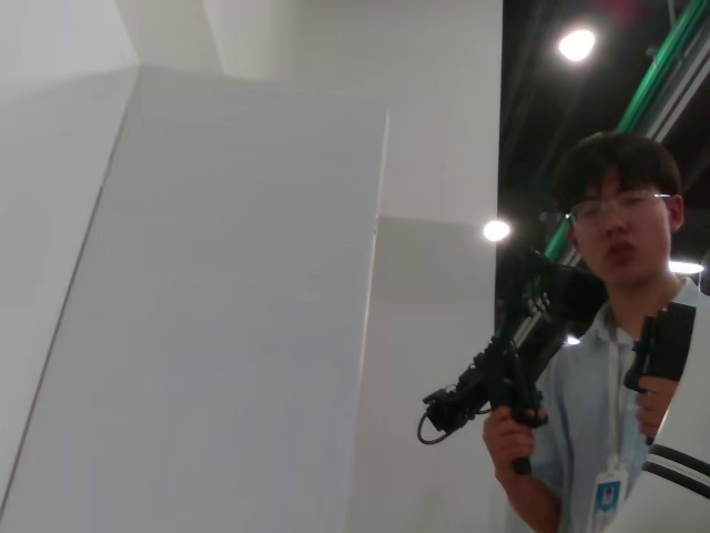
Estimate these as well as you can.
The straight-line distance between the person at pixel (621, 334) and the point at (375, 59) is 1.60 metres.
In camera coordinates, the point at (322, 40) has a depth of 2.40 metres.
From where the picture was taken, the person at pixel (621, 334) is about 1.09 metres away.
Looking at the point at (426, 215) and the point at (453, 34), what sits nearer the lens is the point at (426, 215).
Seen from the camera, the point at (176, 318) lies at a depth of 0.85 metres.
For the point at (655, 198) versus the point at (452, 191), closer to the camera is the point at (655, 198).
